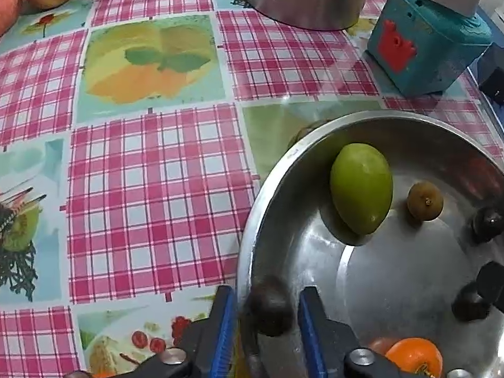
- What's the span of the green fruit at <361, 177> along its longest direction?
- 5.4 cm
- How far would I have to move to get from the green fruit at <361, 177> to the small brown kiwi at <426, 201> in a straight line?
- 5.4 cm
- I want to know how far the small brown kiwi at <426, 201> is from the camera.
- 19.1 cm
